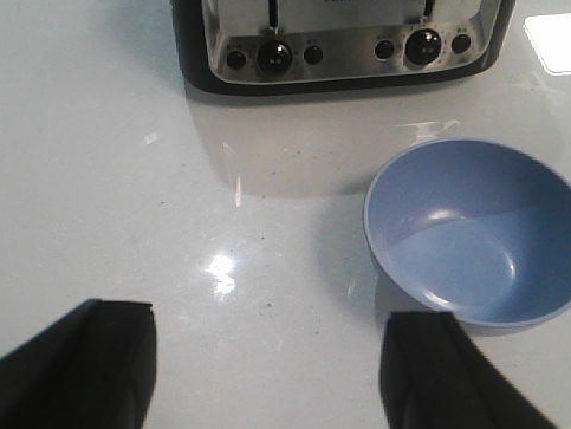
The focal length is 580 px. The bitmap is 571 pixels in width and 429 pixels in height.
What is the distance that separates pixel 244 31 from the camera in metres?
0.432

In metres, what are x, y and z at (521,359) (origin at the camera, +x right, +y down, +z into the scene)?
(0.143, 0.088, 0.356)

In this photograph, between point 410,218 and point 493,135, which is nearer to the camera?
point 410,218

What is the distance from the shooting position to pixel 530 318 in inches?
12.74

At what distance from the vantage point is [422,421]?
84 millimetres

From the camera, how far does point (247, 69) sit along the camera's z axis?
45.2 cm

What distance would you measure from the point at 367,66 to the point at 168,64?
0.179 meters

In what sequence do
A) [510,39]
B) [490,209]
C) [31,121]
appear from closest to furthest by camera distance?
[490,209]
[31,121]
[510,39]

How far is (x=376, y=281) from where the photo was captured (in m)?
0.388

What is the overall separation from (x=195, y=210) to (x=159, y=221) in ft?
0.089

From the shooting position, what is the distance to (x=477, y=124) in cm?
46.9

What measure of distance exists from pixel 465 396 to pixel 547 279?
11.79 inches

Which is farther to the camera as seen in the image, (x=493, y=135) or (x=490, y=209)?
(x=493, y=135)

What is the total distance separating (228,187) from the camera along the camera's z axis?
1.424ft

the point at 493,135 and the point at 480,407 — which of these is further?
the point at 493,135

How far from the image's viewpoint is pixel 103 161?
45.1 cm

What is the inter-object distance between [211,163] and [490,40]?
0.236 meters

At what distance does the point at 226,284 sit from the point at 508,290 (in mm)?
183

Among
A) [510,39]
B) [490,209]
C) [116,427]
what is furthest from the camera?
[510,39]

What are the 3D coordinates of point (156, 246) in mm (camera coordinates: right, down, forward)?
(-90, 22, 404)

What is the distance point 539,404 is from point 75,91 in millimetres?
422

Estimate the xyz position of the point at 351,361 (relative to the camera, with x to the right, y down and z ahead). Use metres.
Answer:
(0.040, 0.090, 0.356)

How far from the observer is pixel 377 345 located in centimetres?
36.1
